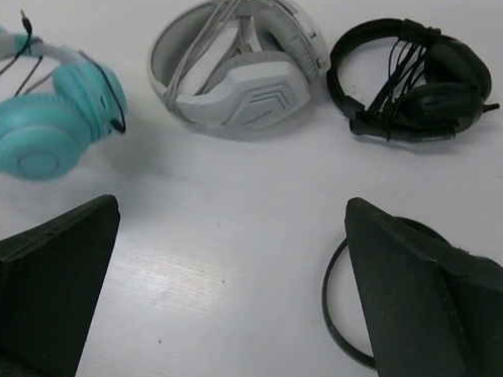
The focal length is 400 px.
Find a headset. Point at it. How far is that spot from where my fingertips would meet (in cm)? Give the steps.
Where the fingertips would meet: pixel (229, 205), depth ≈ 14.9 cm
Headset: pixel (253, 89), depth ≈ 41.9 cm
Forward = object depth - fingertip depth = 41.9 - 14.9 = 27.0 cm
Right of the fingertips ≈ 1.4 cm
Down from the fingertips ≈ -8.8 cm
Total distance = √(forward² + right² + down²) = √(27.0² + 1.4² + (-8.8)²) = 28.4 cm
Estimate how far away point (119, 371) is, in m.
0.387
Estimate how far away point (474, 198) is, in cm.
44.4
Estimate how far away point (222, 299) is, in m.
0.411
